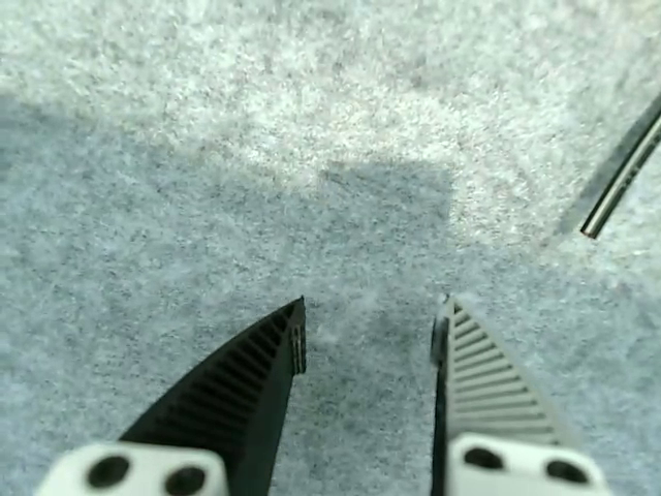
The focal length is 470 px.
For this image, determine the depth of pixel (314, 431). 17.9 cm
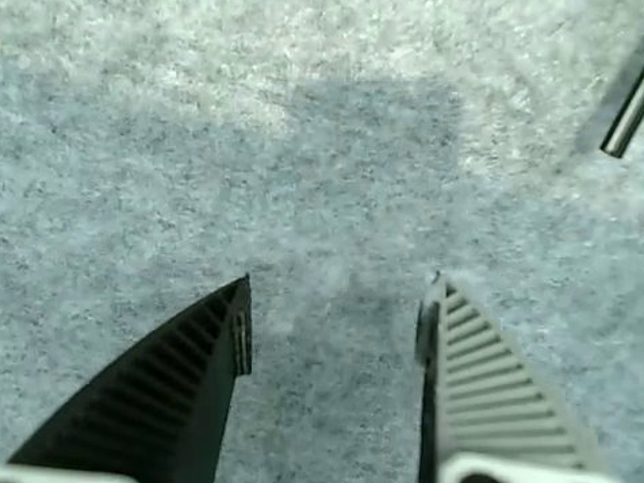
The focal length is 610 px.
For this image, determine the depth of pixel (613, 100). 13.2 cm
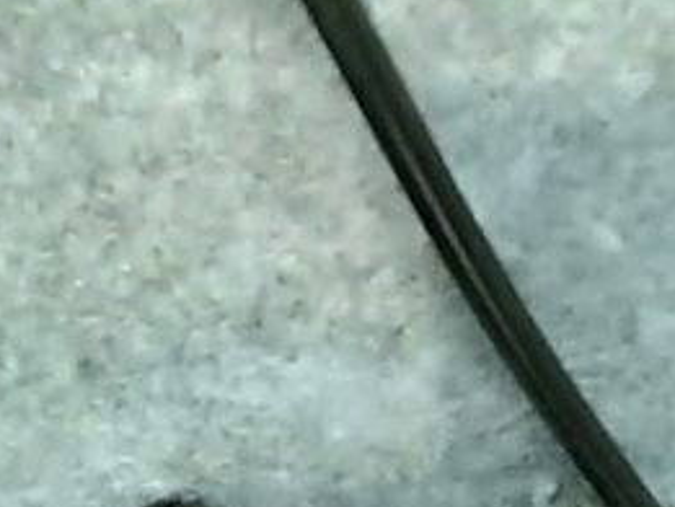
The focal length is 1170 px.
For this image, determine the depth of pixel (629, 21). 10.5 cm
